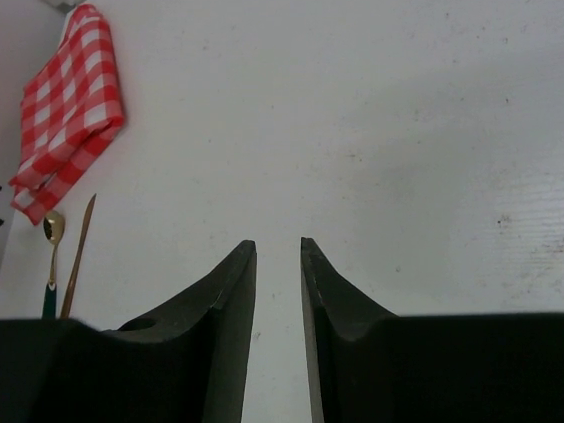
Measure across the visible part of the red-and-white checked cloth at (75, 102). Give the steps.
Real span ≈ 26.2 cm
Edges: (14, 196), (112, 46)
Apparent span = sqrt((112 - 14)^2 + (196 - 46)^2) = 179 px
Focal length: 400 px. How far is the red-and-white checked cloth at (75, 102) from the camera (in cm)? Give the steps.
Depth = focal length * real span / apparent span = 400 * 26.2 / 179 = 58.5 cm
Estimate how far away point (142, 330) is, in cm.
6.7
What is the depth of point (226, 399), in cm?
9.2
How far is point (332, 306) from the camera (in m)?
0.082
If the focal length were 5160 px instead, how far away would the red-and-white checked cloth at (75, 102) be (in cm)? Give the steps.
Depth = focal length * real span / apparent span = 5160 * 26.2 / 179 = 755.3 cm
